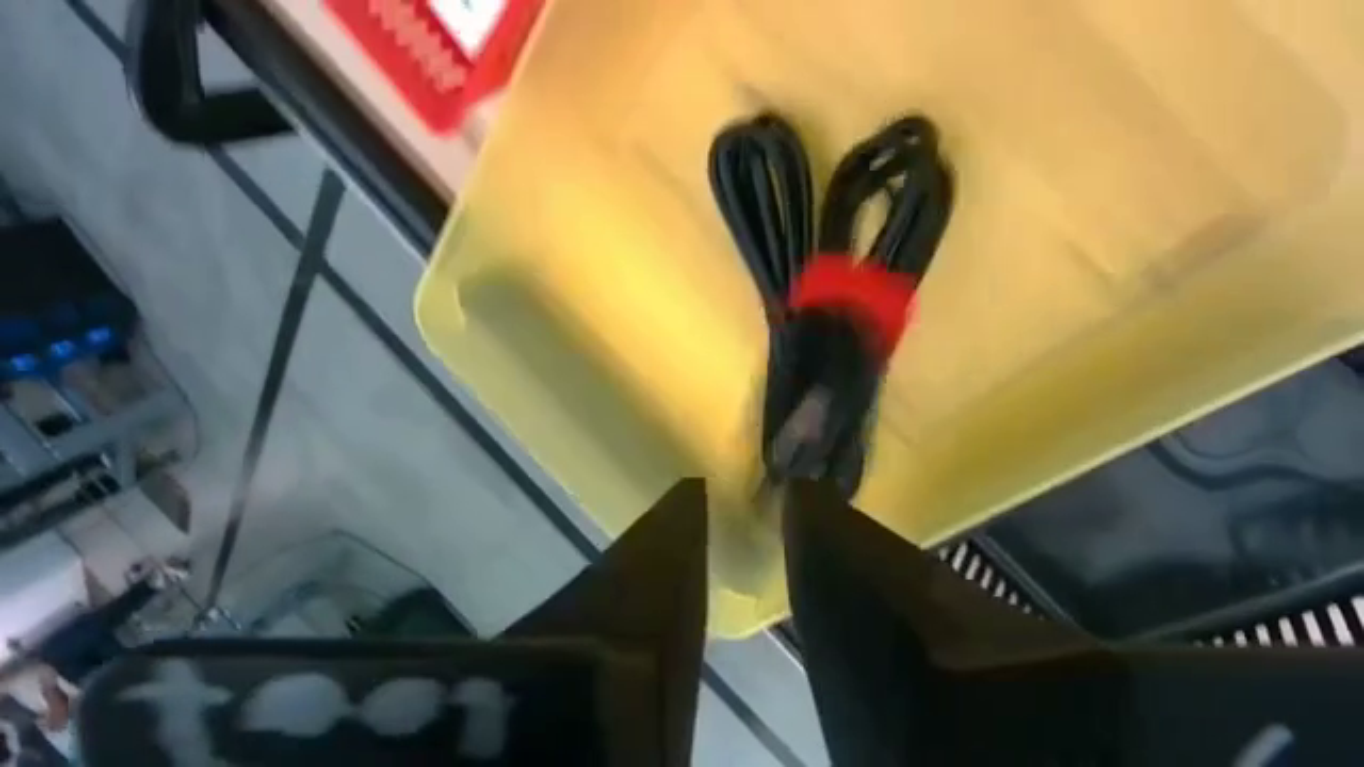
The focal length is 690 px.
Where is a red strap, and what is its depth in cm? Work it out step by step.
Location: (845, 284)
Edge pixels: (801, 271), (906, 323)
Apparent size = √((906 - 801)² + (323 - 271)²) = 117 px
Real size ≈ 3.8 cm
Distance from the camera = focal length · real size / apparent size = 690 · 3.8 / 117 = 22.4 cm
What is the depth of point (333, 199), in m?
1.796
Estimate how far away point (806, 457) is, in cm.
25.3
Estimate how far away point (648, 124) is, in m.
0.258
